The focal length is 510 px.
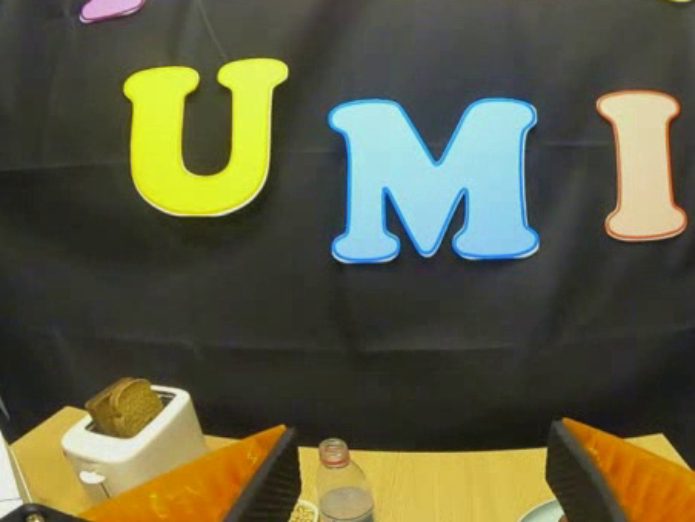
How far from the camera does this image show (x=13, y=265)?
0.94 m

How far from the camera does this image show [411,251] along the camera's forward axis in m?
0.85

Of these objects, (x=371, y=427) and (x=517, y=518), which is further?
(x=371, y=427)

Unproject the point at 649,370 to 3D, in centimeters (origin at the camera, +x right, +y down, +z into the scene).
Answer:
(54.4, 24.2, 77.6)

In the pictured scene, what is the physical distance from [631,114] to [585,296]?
39.3cm

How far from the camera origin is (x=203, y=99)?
879mm

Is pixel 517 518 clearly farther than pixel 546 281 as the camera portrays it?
No

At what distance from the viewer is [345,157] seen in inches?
33.96

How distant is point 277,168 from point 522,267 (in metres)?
0.48

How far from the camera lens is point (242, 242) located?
2.952ft

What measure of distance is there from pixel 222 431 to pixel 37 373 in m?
0.48

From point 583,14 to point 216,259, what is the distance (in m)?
0.89

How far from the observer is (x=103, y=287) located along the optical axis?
94.2cm

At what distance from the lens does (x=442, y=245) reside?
84.6 centimetres

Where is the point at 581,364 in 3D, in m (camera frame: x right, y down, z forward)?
(0.411, 0.218, 0.804)

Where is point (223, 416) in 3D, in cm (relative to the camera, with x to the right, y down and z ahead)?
(-25.4, 35.2, 93.5)

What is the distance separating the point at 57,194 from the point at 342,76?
2.142 feet

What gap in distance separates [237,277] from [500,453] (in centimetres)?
57.3

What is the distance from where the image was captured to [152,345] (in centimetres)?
94.2

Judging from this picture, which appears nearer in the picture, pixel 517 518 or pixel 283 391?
pixel 517 518

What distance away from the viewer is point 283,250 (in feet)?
2.92
